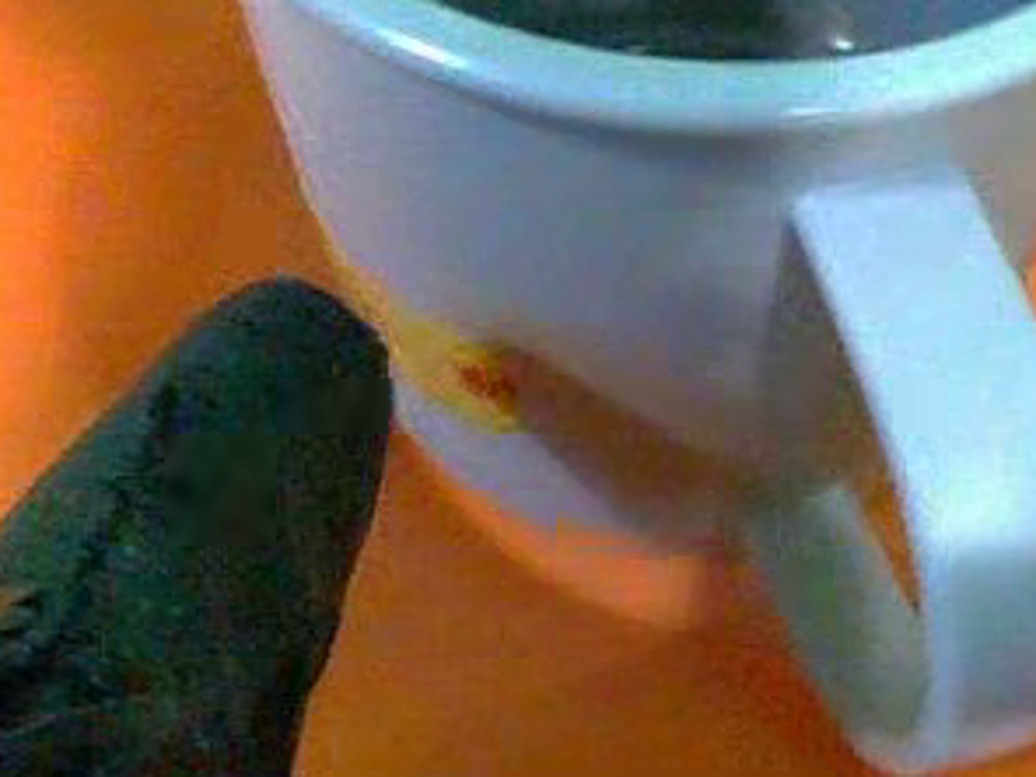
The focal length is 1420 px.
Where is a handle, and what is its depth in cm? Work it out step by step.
Location: (985, 670)
Edge pixels: (842, 191), (984, 758)
Size in the image = sqrt((984 - 842)**2 + (758 - 191)**2) = 585 px
Physical size ~ 3.7 cm
Distance = focal length * physical size / size in the image = 1420 * 3.7 / 585 = 9.0 cm
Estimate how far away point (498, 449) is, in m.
0.13
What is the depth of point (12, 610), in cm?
6.2
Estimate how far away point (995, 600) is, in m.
0.09
